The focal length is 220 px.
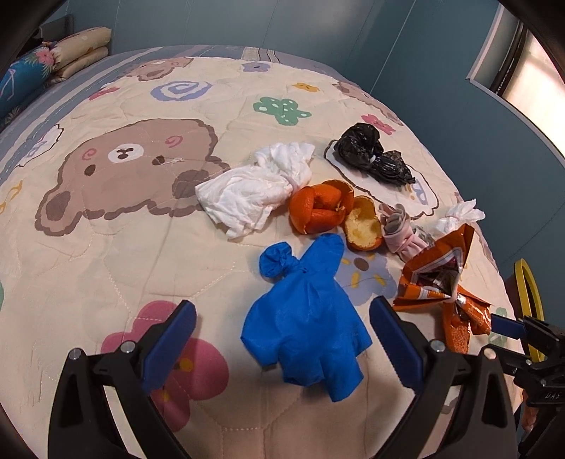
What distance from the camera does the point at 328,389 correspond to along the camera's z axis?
103mm

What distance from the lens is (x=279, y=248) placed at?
0.155 m

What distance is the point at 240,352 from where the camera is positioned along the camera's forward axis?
0.385 feet

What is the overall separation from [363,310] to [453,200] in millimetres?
323

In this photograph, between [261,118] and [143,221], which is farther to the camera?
[261,118]

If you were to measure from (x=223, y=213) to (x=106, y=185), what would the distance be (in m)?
0.135

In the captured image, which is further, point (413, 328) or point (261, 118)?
point (261, 118)

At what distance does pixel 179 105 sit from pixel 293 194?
25.1 centimetres

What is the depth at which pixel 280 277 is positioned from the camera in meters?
0.156

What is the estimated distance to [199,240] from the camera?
15.8 centimetres

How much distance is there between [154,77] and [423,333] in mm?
624

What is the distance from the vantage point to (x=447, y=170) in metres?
0.717

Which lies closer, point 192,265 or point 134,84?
point 192,265

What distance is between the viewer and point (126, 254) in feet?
0.443

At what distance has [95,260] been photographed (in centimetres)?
12.3

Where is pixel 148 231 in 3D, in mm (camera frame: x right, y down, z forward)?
(-107, -7, 150)

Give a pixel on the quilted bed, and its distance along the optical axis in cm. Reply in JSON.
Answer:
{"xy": [105, 247], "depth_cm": 13.2}

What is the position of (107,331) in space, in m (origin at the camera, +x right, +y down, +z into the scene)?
(-0.113, 0.060, 0.098)

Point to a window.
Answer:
(536,81)
